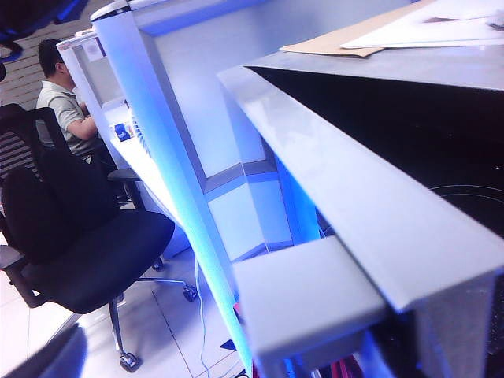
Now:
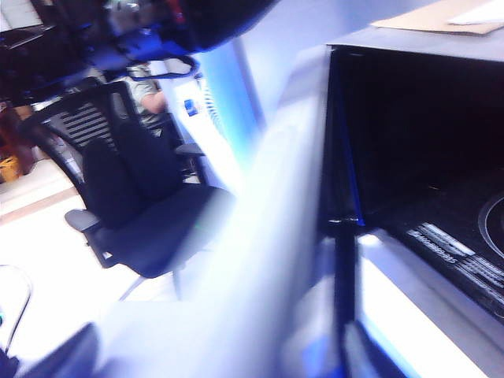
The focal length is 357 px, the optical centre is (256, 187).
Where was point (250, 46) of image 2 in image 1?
[173, 71]
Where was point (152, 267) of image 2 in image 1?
[88, 300]
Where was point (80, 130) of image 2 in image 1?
[1, 161]
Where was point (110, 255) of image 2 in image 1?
[38, 293]
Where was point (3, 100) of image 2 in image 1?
out of view
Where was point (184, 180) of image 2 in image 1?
[120, 207]
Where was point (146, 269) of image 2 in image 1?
[82, 304]
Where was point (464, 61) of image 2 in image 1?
[348, 80]
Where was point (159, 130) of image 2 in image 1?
[89, 156]
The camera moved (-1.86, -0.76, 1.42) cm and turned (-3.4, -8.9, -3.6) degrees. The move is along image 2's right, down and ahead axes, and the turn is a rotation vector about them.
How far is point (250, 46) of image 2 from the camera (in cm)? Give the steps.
In image 1: (173, 71)
Lens distortion: small
Corrected for the turn = (173, 71) rotated by (3.4, 8.9, 3.6) degrees = (237, 47)
Shift in x = 237 - 250 = -13 px
Pixels from centre = 237 - 256 = -19 px
Depth = (focal length × move right - pixels from centre × move ahead) / shift = (357 × (-1.86) - (-19) × 1.42) / (-13) = (-664.02 - (-26.98)) / (-13) = -637.04 / (-13) = 49.0 cm
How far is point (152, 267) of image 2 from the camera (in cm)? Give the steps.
In image 1: (88, 300)
Lens distortion: small
Corrected for the turn = (88, 300) rotated by (3.4, 8.9, 3.6) degrees = (148, 263)
Shift in x = 148 - 152 = -4 px, too small to triangulate
Depth ≈ 120.7 cm
